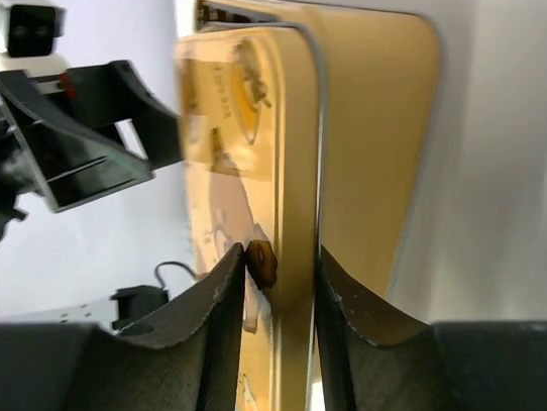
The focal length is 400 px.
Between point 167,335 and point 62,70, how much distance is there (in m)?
0.330

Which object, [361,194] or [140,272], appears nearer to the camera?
[361,194]

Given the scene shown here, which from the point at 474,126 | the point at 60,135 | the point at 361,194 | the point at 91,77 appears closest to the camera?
the point at 474,126

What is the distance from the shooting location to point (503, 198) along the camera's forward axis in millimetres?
118

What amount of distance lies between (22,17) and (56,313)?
0.428 metres

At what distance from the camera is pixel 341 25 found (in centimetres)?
12.5

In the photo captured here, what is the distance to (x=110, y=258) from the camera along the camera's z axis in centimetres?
86.5

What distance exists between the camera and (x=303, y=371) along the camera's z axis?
0.454ft

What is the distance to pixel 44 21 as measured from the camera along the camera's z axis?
1.011 ft

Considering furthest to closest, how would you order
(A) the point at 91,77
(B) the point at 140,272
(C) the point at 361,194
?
(B) the point at 140,272 → (A) the point at 91,77 → (C) the point at 361,194

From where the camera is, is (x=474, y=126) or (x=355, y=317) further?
(x=474, y=126)

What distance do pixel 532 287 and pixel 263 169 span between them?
86 millimetres

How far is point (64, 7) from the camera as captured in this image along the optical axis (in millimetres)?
711

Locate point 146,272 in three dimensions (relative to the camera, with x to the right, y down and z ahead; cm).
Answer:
(-28.7, 15.1, 90.3)

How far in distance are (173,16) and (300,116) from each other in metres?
0.781

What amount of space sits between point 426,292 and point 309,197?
2.86 inches

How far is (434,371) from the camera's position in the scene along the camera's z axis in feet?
0.131

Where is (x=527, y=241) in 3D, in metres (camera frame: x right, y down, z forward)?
(0.074, 0.011, 0.112)

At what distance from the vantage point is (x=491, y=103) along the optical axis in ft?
0.383

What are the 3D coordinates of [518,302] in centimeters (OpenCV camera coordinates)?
(7.4, 2.9, 11.7)

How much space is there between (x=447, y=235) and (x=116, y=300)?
1.723ft

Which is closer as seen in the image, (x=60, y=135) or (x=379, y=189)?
(x=379, y=189)

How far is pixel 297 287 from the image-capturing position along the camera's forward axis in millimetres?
127
